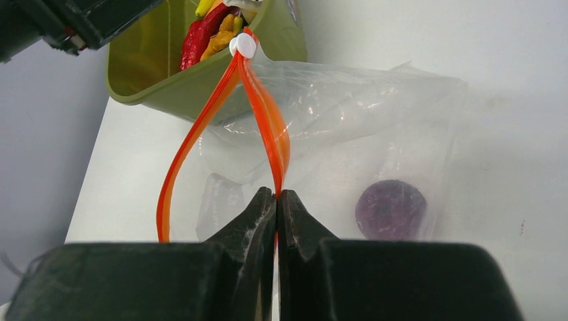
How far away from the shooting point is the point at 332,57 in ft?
1.440

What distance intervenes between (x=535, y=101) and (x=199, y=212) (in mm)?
461

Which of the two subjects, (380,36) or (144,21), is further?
(144,21)

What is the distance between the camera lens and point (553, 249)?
0.277 meters

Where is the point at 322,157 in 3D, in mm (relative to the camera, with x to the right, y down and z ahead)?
(55, -2, 390)

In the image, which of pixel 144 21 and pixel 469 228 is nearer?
pixel 469 228

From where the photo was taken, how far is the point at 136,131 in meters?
0.614

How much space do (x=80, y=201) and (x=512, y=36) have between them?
829 mm

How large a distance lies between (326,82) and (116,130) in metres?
0.499

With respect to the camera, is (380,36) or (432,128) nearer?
(432,128)

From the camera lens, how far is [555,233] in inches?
10.99

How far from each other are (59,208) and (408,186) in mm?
745

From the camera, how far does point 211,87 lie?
0.366 meters

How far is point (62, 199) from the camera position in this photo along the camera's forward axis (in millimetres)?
666

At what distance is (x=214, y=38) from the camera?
0.465m

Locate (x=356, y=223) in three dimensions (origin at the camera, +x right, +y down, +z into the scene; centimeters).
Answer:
(9.1, 7.9, 35.2)

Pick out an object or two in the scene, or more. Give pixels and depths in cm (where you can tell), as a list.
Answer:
- red-orange zipper (264, 114): 14.0 cm
- clear zip-top bag (349, 114)
- white slider (243, 45)

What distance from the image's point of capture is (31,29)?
0.220 metres
